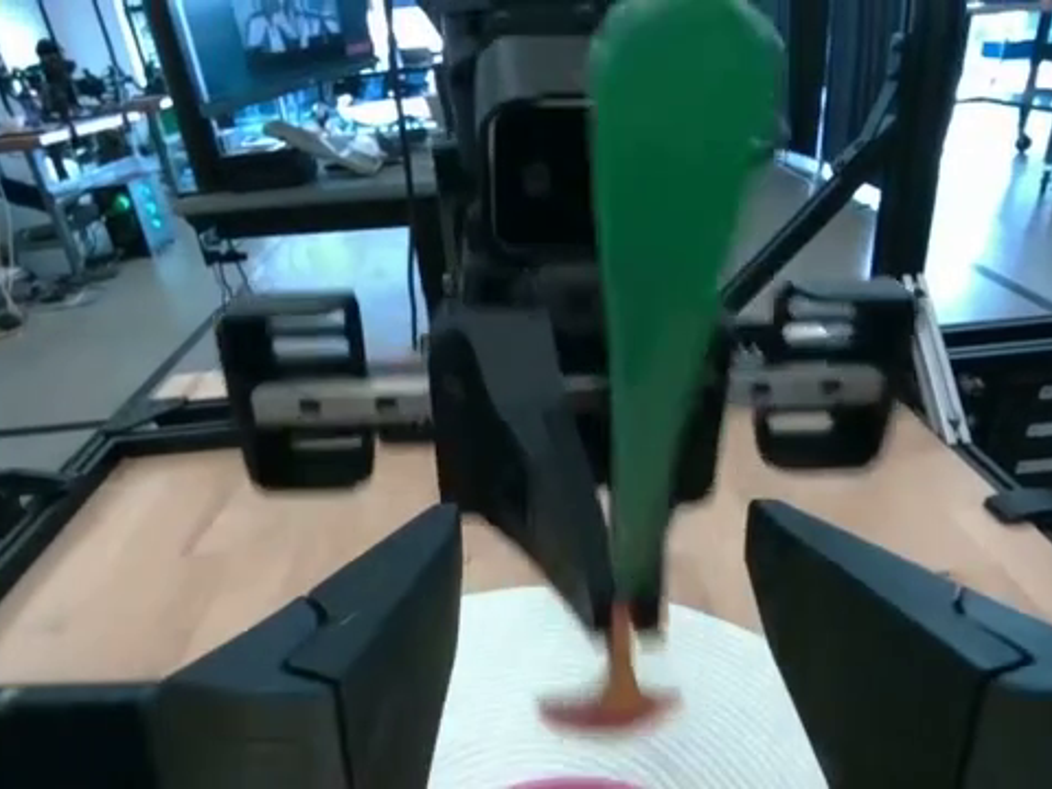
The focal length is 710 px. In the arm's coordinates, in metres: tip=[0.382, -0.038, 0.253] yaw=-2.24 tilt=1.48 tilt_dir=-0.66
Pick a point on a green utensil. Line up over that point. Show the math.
Green utensil: pixel (687, 66)
Spot straight below the gripper: (604, 626)
Error right in the image ~ 0.008 m
Error up in the image ~ -0.024 m (measured in the arm's xy plane; from this camera angle, the point appears above the landing spot)
Image right, in the arm's axes = (cos(yaw), sin(yaw)) = (cos(-2.24), sin(-2.24)) = (-0.620, -0.784)
Image up, in the arm's axes = (-sin(yaw), cos(yaw)) = (0.784, -0.620)
Move = error right * image right + error up * image up = 0.008 * (-0.620, -0.784) + (-0.024) * (0.784, -0.620) = (-0.024, 0.009) m
Target = tip + move = (0.382, -0.038) + (-0.024, 0.009) = (0.358, -0.029) m
Distance to move = sqrt((-0.024)**2 + 0.009**2) = 0.026 m
Lined up already (within 0.02 m)? 0.026 >= 0.02, so no
